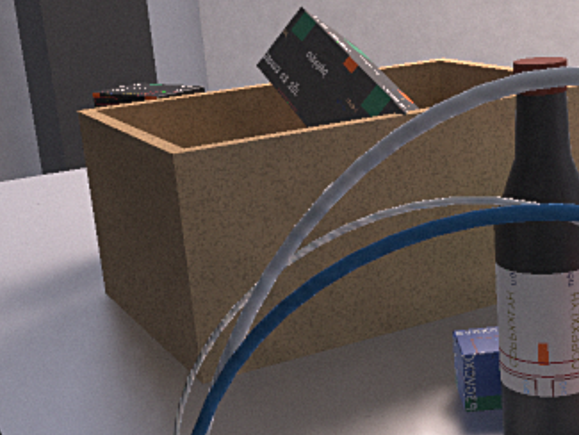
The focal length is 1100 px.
Prompt: Would the bottle @ (547, 289) be more than 33 cm from the camera in this shot?
Response: Yes.

Prompt: Would point (494, 154) be more than 170 cm from the camera in this shot?
Response: No.

Prompt: Would point (109, 218) be more than 200 cm from the camera in this shot?
Response: No.

Prompt: Would point (576, 131) be more than 46 cm from the camera in this shot?
Response: Yes.

Prompt: Would point (437, 296) be more than 50 cm from the camera in this shot?
Response: Yes.

Prompt: Would point (407, 287) be more than 58 cm from the camera in this shot?
Response: Yes.

